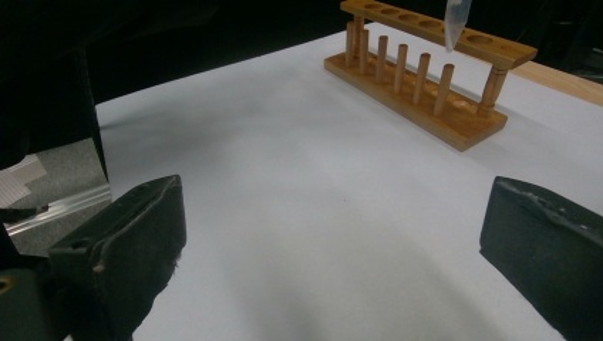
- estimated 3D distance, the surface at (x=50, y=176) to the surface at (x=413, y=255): 163.6 cm
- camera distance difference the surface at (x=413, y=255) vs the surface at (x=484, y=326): 3.9 cm
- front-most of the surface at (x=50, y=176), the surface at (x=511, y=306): the surface at (x=511, y=306)
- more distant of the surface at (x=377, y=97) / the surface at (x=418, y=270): the surface at (x=377, y=97)
